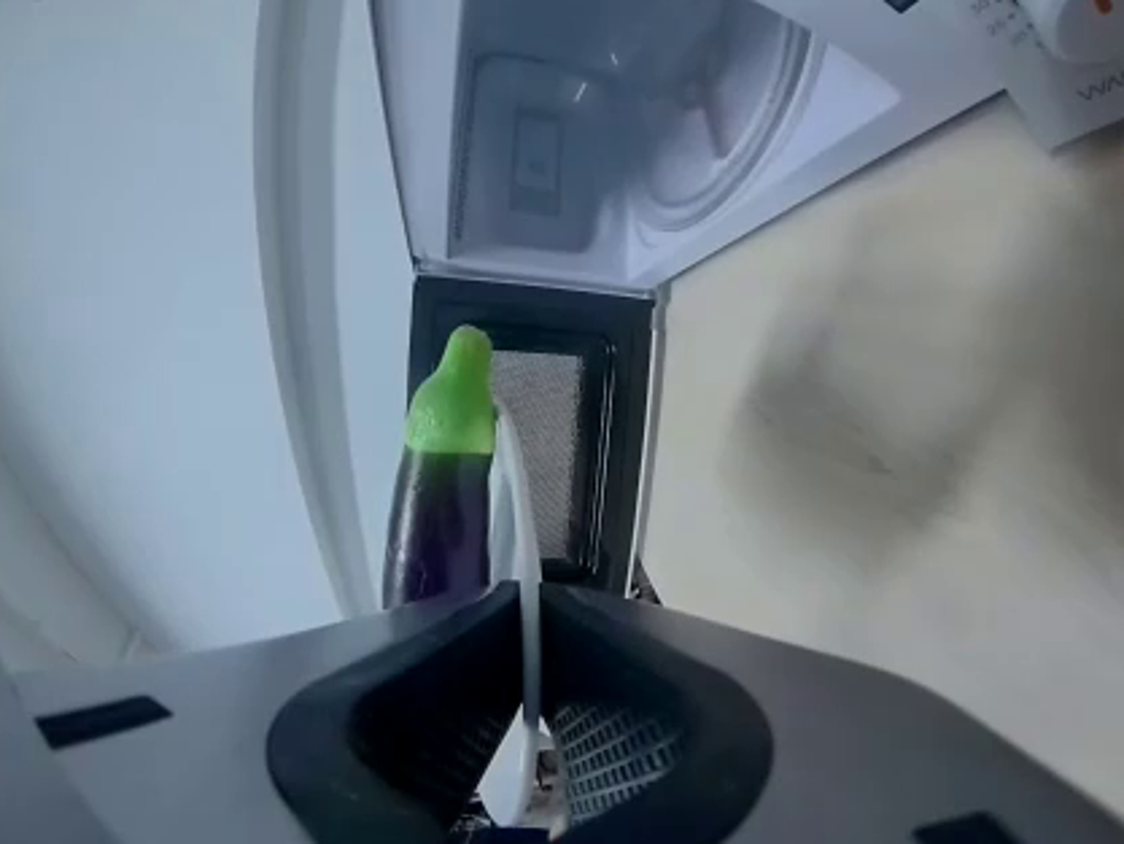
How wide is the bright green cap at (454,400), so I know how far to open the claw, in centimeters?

Roughly 2.1 centimeters.

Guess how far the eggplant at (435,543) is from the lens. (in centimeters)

That's 12.2 centimeters.

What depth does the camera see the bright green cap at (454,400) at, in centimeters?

The bright green cap at (454,400) sits about 11.9 centimeters away.

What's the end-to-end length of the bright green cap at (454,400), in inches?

I'd guess 1.3 inches.

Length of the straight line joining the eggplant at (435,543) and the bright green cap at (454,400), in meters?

Around 0.046 meters, point to point.

